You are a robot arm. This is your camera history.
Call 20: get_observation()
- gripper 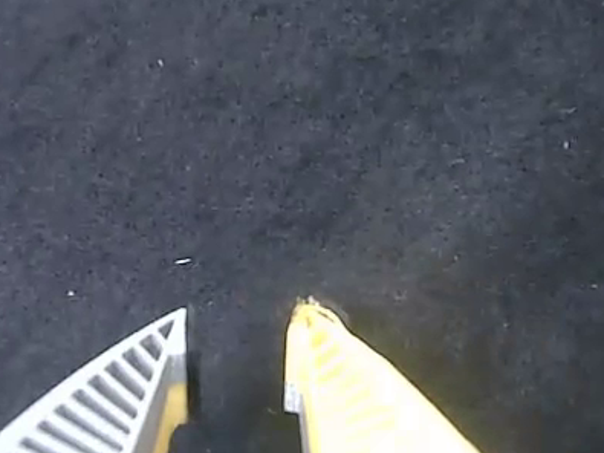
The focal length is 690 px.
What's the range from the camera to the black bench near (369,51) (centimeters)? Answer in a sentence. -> The depth is 15.0cm.
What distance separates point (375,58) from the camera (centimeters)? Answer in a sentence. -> Its depth is about 15.0cm.
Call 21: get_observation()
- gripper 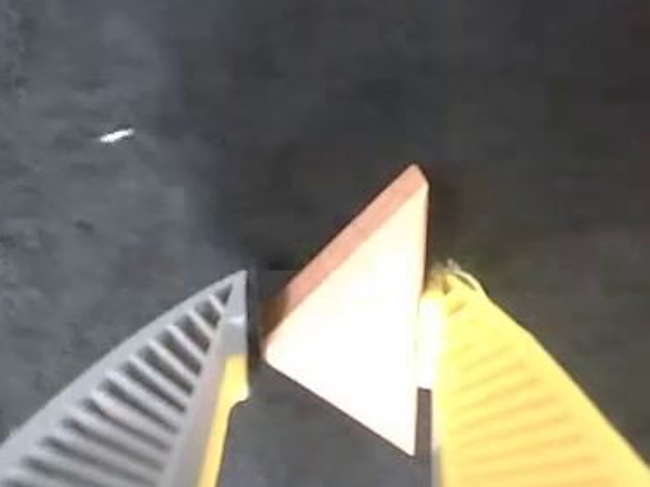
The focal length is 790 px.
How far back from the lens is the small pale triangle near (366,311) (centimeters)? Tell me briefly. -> 11.5cm.
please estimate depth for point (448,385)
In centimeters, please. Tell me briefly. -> Roughly 10.2cm.
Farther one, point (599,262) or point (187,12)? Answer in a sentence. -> Point (599,262) is further.
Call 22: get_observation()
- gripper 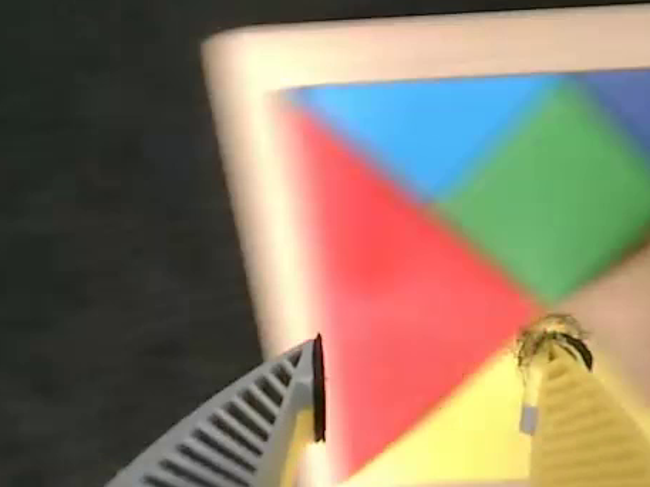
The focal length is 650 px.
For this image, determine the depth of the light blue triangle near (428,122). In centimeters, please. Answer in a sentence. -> That's 12.3cm.
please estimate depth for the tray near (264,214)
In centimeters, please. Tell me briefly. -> Estimated at 13.2cm.
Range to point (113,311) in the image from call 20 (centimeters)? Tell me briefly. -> 13.8cm, roughly.
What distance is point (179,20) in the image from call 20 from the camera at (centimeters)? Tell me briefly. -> Around 15.2cm.
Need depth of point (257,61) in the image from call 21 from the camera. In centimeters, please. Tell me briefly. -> 9.9cm from the camera.
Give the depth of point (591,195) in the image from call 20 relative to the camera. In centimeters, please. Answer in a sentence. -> I'd estimate 14.4cm.
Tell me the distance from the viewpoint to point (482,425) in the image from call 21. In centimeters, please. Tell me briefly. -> Looks like 9.5cm.
